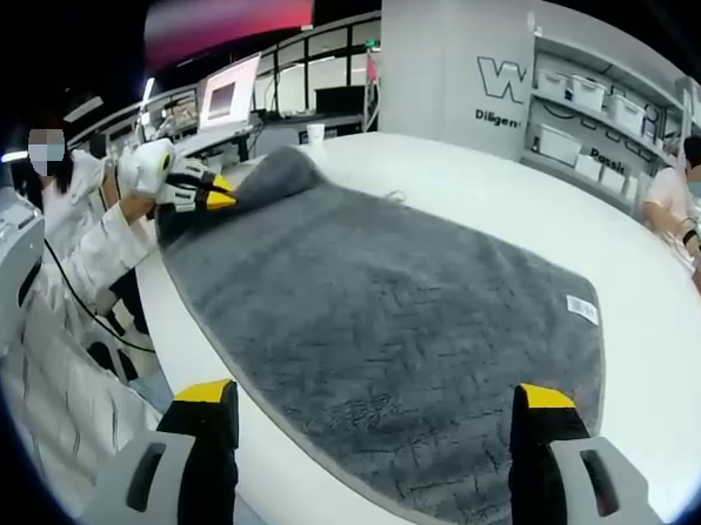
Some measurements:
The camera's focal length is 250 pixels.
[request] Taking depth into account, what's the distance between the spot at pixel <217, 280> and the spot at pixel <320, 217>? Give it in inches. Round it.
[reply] around 7 inches
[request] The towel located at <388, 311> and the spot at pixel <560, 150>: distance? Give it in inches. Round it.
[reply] around 92 inches
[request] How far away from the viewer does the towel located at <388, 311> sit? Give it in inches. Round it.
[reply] around 9 inches
